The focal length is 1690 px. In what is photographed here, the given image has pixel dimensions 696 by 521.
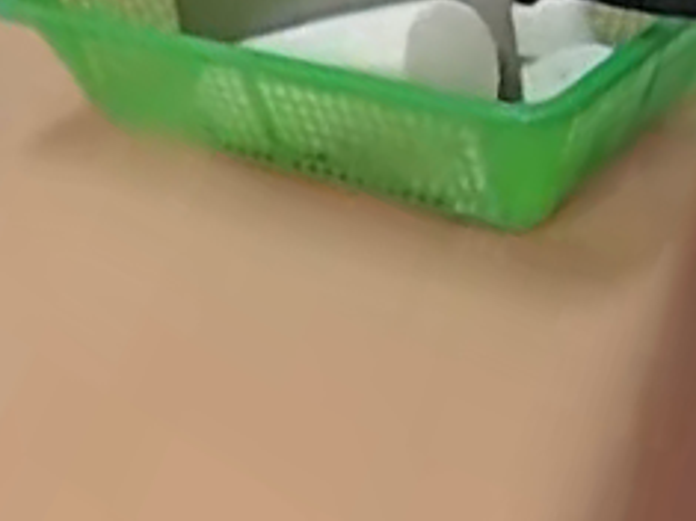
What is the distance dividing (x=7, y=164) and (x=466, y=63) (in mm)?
274

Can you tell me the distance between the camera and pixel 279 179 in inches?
28.80

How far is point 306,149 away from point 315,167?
0.014 metres

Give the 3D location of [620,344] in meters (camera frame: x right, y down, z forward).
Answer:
(0.104, 0.032, 0.650)

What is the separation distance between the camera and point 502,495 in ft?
2.185

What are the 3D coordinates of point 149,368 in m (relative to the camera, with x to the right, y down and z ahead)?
(-0.081, 0.044, 0.694)

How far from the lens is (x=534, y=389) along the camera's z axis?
25.28 inches

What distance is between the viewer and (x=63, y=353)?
70.4 centimetres

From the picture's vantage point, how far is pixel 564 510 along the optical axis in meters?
0.663

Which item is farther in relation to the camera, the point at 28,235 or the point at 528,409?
the point at 28,235

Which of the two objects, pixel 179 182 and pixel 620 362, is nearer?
pixel 620 362

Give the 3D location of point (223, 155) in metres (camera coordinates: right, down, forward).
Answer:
(-0.055, -0.046, 0.741)

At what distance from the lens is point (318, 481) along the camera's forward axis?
0.686m

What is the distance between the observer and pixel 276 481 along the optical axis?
0.691 meters

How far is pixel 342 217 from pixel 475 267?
0.251 ft

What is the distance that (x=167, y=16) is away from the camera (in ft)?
2.631

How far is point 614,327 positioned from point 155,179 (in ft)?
0.711

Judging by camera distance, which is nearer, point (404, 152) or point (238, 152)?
point (404, 152)

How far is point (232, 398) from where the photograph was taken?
2.240ft

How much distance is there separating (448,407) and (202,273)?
0.116 meters

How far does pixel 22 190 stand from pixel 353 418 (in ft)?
0.749
